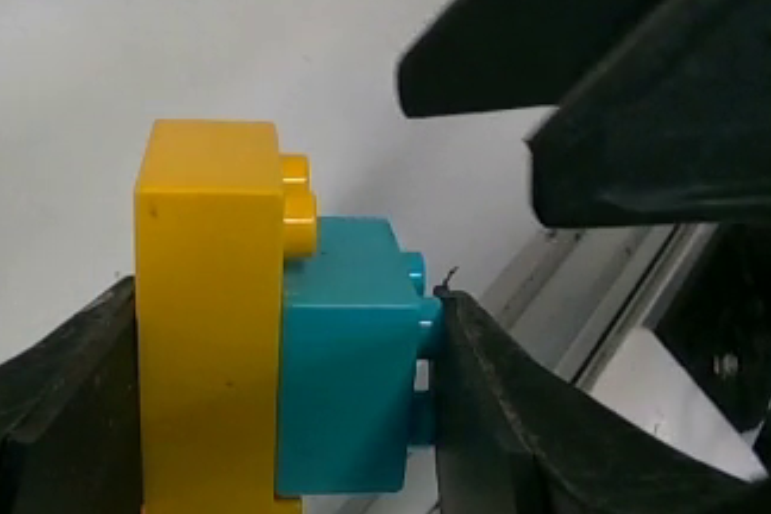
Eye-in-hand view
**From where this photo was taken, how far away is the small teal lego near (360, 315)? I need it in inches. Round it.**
Approx. 5 inches

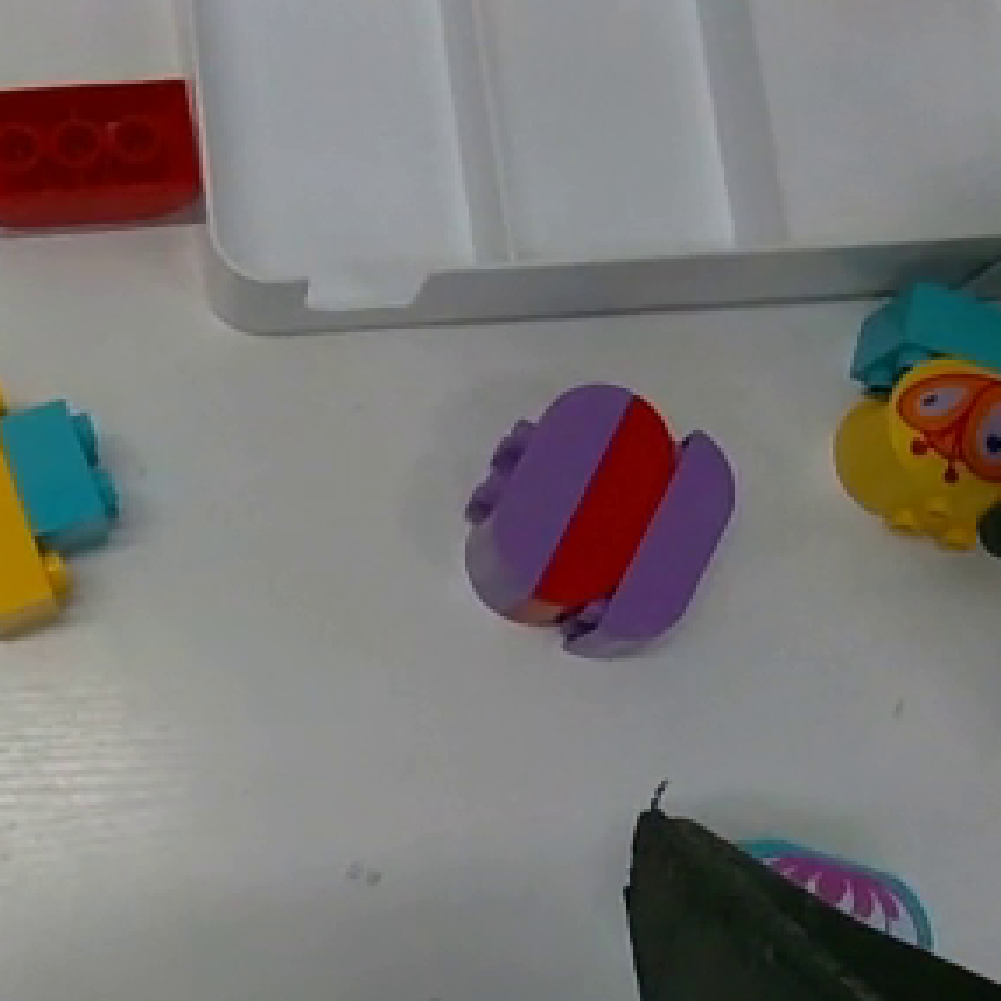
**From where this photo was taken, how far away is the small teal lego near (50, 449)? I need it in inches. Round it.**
Approx. 14 inches

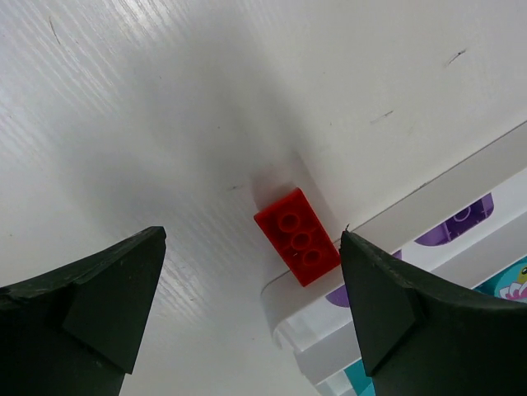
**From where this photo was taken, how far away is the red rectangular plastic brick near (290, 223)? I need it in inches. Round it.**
Approx. 8 inches

